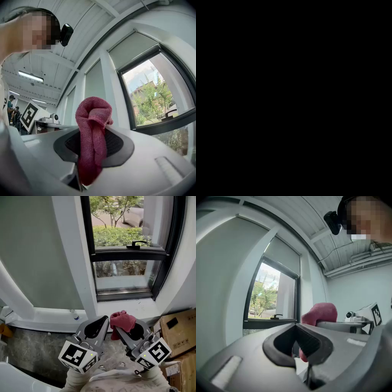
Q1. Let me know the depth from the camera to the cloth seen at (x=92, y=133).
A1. 0.08 m.

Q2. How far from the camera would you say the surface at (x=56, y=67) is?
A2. 1.63 m.

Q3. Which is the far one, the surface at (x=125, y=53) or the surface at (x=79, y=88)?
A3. The surface at (x=79, y=88).

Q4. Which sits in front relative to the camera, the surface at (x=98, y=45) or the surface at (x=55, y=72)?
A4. The surface at (x=98, y=45).

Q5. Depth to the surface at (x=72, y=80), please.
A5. 2.15 m.

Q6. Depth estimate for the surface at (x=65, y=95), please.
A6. 2.75 m.

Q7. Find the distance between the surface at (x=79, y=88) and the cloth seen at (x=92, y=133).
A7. 1.36 m.

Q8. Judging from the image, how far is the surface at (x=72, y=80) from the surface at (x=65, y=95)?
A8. 1.08 m.

